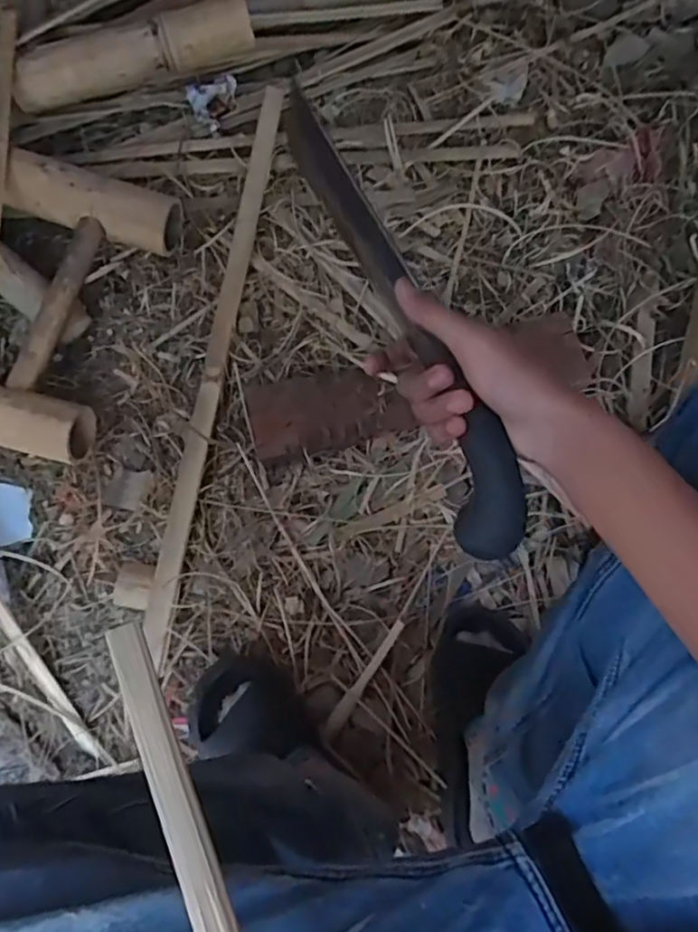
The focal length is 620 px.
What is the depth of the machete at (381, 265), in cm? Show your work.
Opposite edges: (295, 78), (499, 559)
Real span ≈ 38.3 cm
Apparent span = √((499 − 295)² + (559 − 78)²) = 522 px
Distance = focal length × real span ÷ apparent span = 620 × 38.3 ÷ 522 = 45.5 cm
